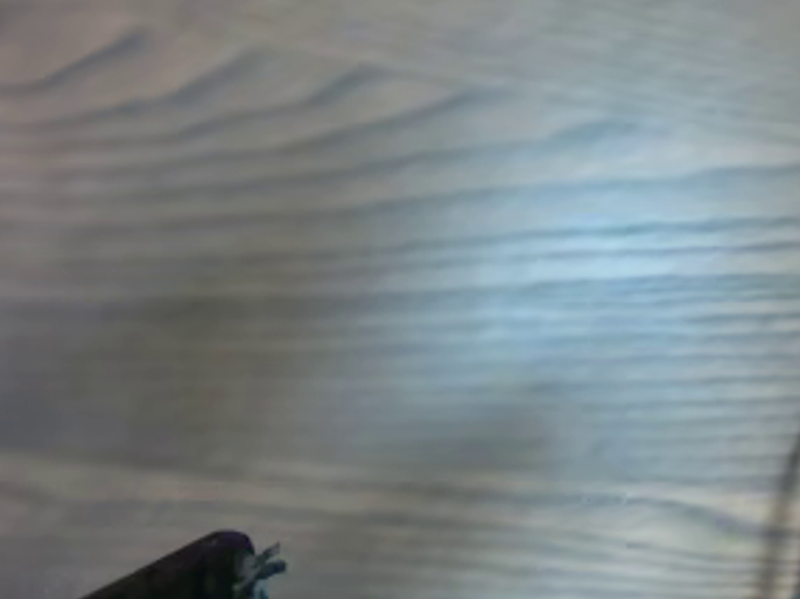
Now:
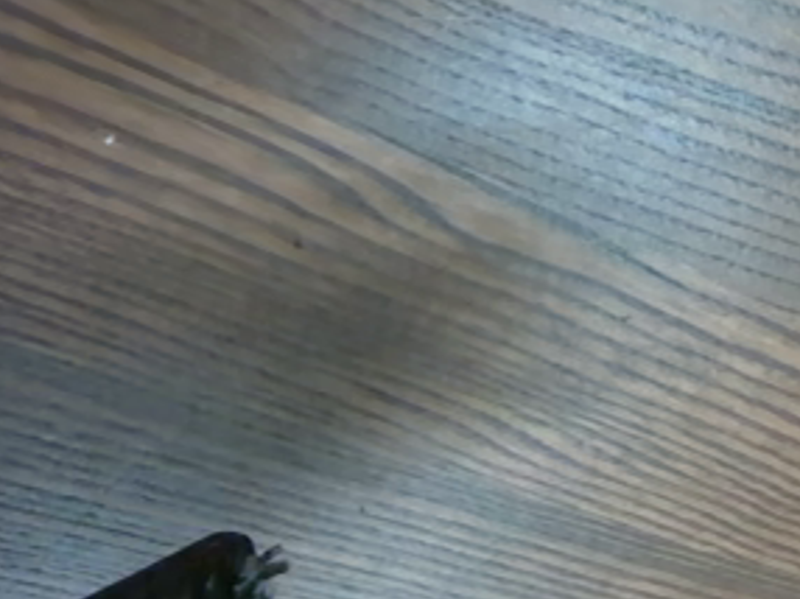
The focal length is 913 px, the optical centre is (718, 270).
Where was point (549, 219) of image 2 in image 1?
[153, 463]
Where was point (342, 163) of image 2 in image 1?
out of view
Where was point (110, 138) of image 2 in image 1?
out of view
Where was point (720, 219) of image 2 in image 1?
[322, 410]
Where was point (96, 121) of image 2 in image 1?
out of view
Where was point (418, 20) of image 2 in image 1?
out of view
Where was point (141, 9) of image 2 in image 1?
out of view
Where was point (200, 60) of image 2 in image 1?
out of view
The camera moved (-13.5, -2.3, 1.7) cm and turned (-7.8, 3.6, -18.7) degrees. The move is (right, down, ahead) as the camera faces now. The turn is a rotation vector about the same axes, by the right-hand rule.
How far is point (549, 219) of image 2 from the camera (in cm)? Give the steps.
In image 1: (153, 463)
Lens distortion: small
Corrected for the turn = (153, 463) rotated by (7.8, -3.6, 18.7) degrees = (61, 137)
Disparity in x = 61 − 549 = -488 px
Pixels from centre = 61 − 718 = -657 px
Depth = (focal length × move right − pixels from centre × move ahead) ÷ disparity = (913 × (-13.5) − (-657) × 1.7) ÷ (-488) = (-12325.5 − (-1116.9)) ÷ (-488) = -11208.6 ÷ (-488) = 23.0 cm
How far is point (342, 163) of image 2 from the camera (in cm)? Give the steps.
In image 1: out of view, so can't triangulate
Depth ≈ 20.7 cm
